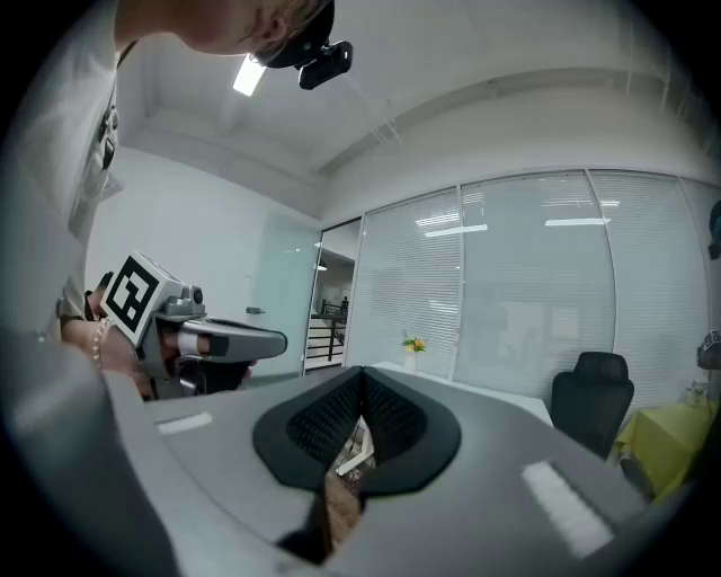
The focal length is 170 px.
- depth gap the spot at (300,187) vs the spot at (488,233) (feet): 4.5
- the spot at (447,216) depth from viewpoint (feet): 4.3
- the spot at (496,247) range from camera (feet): 3.3
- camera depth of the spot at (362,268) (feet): 6.1
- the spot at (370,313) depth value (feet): 5.5
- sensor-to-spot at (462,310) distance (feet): 3.6
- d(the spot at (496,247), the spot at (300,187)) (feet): 8.9
